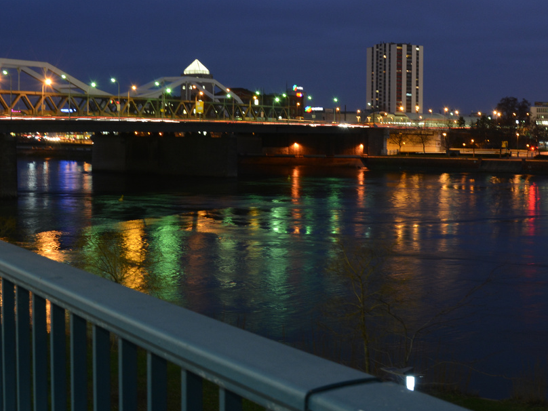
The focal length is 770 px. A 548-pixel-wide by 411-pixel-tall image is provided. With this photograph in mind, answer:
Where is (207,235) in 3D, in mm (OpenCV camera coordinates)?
(-3604, 1608, 41798)

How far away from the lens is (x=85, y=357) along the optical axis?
266cm

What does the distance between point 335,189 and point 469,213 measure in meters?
23.5

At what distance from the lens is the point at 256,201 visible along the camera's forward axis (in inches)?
2495

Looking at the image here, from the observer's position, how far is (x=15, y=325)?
3.18 m

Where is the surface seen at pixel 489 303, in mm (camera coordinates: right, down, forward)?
(6894, 3123, 24716)

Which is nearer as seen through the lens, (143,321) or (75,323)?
(143,321)

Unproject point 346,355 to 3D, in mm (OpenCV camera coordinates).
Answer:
(1623, 3337, 17455)

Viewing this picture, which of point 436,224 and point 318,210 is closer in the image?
point 436,224

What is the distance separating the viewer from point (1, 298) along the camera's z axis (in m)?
3.36

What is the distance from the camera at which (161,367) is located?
216cm

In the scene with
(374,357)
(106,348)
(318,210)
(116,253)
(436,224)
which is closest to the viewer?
(106,348)

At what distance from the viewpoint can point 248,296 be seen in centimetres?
2552

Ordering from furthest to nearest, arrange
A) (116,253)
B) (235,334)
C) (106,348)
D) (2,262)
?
(116,253) > (2,262) > (106,348) > (235,334)

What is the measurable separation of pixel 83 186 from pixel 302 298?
5769 cm

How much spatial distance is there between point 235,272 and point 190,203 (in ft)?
107

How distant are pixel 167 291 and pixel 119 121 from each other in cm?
5398

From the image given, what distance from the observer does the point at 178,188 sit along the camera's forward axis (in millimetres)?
78592

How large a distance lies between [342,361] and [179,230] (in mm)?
28169

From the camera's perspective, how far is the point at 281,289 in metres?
26.6

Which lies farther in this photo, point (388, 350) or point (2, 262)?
point (388, 350)

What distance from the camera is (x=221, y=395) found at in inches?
75.9

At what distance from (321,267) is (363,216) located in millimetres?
20399
